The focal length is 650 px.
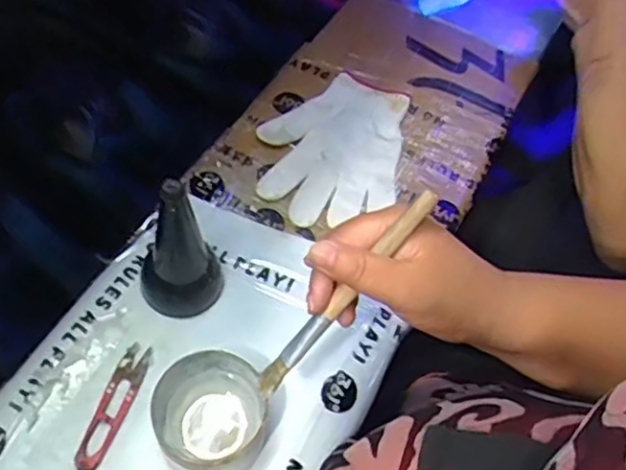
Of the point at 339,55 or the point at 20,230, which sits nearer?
the point at 20,230

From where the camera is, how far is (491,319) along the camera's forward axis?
364mm

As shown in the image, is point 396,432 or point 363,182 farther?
point 363,182

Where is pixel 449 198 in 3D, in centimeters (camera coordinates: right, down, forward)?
(13.8, -3.7, 66.2)

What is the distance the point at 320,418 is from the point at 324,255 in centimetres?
20.4

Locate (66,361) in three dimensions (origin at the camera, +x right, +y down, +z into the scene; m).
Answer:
(-0.196, 0.100, 0.505)

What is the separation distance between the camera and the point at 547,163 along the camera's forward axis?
957 millimetres

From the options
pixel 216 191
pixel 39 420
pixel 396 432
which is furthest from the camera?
pixel 216 191

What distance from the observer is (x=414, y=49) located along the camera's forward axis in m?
0.794

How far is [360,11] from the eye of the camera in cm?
80.1

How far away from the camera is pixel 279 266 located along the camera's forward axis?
583mm

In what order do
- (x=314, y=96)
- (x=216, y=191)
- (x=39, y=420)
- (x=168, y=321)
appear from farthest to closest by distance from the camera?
(x=314, y=96) → (x=216, y=191) → (x=168, y=321) → (x=39, y=420)

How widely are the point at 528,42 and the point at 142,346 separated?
0.609 meters

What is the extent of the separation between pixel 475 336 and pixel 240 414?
7.84 inches

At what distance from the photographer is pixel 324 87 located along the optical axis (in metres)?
0.714

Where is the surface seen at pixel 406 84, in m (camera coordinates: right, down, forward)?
(0.106, -0.169, 0.735)

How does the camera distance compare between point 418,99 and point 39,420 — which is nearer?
point 39,420

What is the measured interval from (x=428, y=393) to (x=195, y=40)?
482 millimetres

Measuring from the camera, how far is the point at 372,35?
756 mm

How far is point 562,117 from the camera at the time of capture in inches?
38.15

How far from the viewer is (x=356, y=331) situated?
55.2 centimetres

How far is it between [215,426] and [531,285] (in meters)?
0.249

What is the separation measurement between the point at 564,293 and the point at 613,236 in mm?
206
